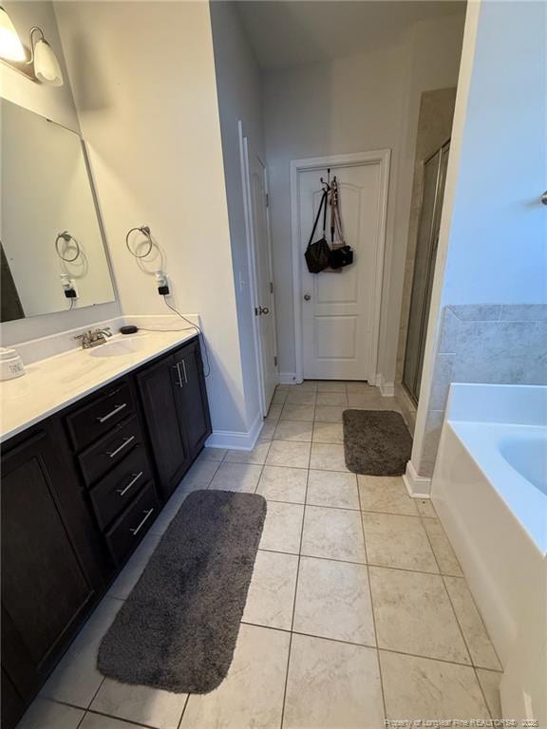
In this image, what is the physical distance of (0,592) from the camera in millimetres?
749

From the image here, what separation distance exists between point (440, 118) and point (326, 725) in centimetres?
328

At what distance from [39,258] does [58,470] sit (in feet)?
3.64

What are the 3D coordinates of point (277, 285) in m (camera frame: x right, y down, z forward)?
(0.04, -0.79, 2.88)

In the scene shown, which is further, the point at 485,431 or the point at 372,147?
the point at 372,147

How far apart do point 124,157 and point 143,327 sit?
3.21 ft

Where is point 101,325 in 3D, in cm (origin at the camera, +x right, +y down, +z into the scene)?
(-105, -24, 176)

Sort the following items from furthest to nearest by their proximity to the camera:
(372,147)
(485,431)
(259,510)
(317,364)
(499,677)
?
(317,364) > (372,147) > (259,510) > (485,431) > (499,677)

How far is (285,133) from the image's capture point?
249cm

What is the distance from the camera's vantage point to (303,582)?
1.22 meters

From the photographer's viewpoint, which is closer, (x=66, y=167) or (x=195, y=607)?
(x=195, y=607)

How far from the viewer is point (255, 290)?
2174 millimetres

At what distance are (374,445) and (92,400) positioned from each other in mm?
1759

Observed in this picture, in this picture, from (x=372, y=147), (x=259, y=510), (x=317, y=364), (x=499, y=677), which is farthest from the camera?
(x=317, y=364)

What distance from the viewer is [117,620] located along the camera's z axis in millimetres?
1118

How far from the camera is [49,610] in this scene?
2.95 feet

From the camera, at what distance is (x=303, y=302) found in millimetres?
2910

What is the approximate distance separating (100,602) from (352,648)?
991 millimetres

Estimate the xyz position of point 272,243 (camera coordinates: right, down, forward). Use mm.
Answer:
(-14, -1163, 2764)

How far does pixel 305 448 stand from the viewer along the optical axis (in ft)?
6.83

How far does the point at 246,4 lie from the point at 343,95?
93 centimetres

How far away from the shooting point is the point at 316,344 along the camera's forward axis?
3.04 meters

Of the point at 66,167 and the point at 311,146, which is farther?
the point at 311,146
